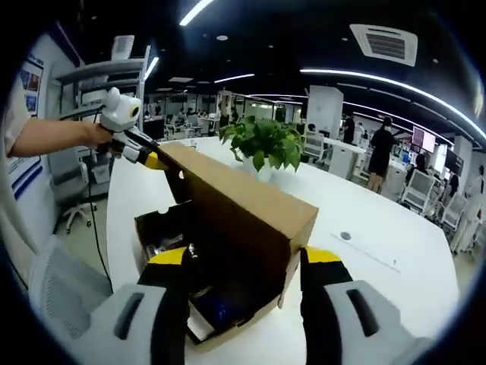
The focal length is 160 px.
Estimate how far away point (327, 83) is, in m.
4.171
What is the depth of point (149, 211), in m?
0.457
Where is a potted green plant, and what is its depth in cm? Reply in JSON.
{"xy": [262, 144], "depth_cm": 60.9}
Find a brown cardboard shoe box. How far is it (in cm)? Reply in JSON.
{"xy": [156, 222], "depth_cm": 32.5}
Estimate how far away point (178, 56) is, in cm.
325.5
